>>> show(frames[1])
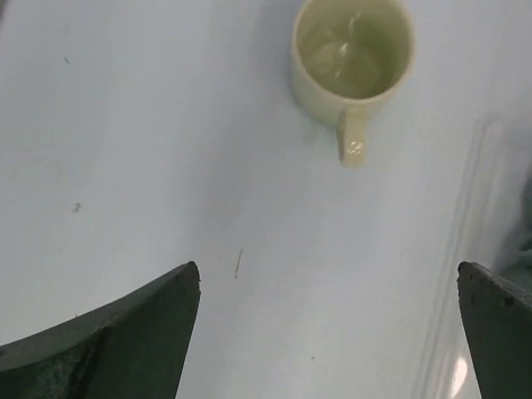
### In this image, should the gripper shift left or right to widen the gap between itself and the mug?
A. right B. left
B

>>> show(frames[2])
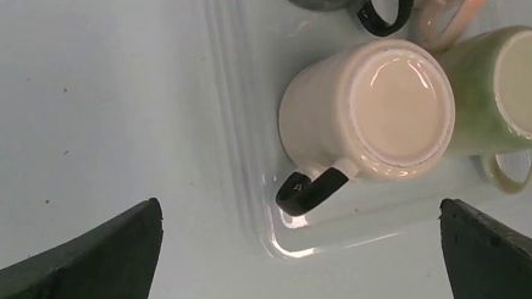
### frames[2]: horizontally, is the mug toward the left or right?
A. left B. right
B

